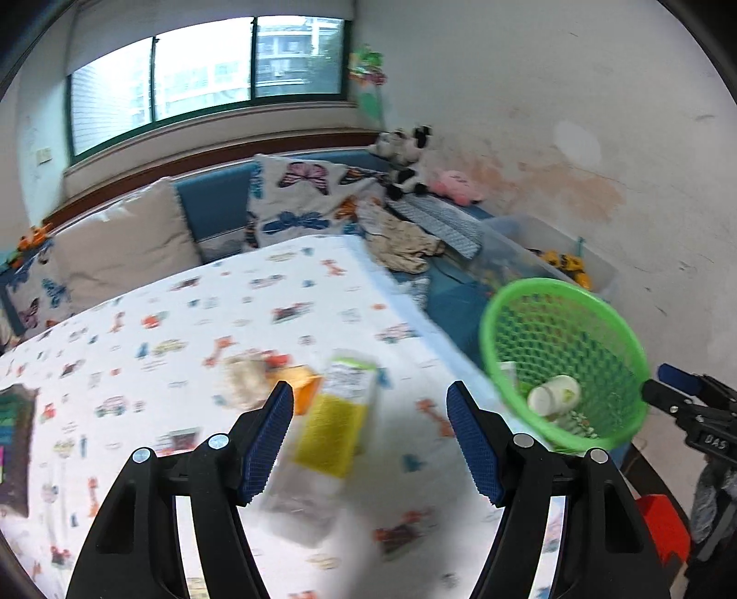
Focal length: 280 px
**Question:** Which lies at the greater depth: the blurred yellow-green carton at (336,414) or pixel (277,308)?
a. pixel (277,308)
b. the blurred yellow-green carton at (336,414)
**Answer:** a

**Question:** Find the real distance, not the image one, between the blurred yellow-green carton at (336,414) and pixel (391,334).
a. 8.3 cm
b. 4.4 cm
c. 2.3 cm
d. 15.7 cm
**Answer:** d

**Question:** Distance of pixel (364,380) from the lens?
a. 22.0 cm
b. 47.2 cm
c. 32.2 cm
**Answer:** a

